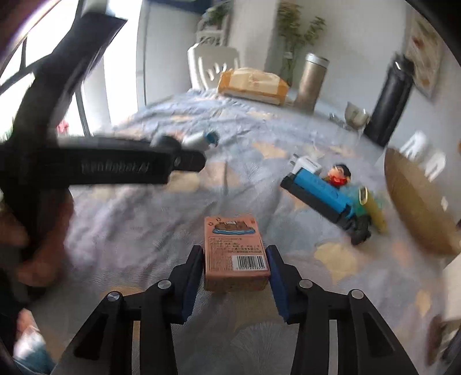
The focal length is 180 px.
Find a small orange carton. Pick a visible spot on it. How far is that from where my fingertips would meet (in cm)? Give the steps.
Where the fingertips would meet: at (233, 254), depth ~ 12.9 cm
Small orange carton: at (236, 261), depth ~ 10.4 cm
Forward = object depth - fingertip depth = 10.4 - 12.9 = -2.5 cm
Right of the fingertips ~ 0.1 cm
Down from the fingertips ~ -0.3 cm
Distance = sqrt(forward**2 + right**2 + down**2) = sqrt((-2.5)**2 + 0.1**2 + (-0.3)**2) = 2.5 cm
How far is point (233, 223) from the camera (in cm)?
12.9
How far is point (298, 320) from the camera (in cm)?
6.4
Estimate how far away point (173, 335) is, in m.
0.092
